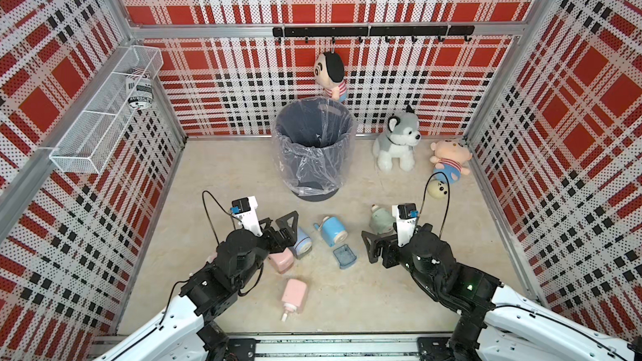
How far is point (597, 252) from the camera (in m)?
0.722
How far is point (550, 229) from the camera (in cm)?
86.7
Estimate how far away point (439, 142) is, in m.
1.121
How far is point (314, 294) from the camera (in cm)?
84.5
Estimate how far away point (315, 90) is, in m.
1.126
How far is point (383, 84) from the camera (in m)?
1.111
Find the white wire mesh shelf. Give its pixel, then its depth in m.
(119, 97), 0.816 m
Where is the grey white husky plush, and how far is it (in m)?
(398, 142), 1.026 m
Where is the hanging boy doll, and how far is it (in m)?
(334, 84), 0.946 m
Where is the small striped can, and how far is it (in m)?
(140, 94), 0.779 m
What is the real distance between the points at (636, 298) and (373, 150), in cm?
77.2
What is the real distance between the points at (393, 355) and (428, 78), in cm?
87.9
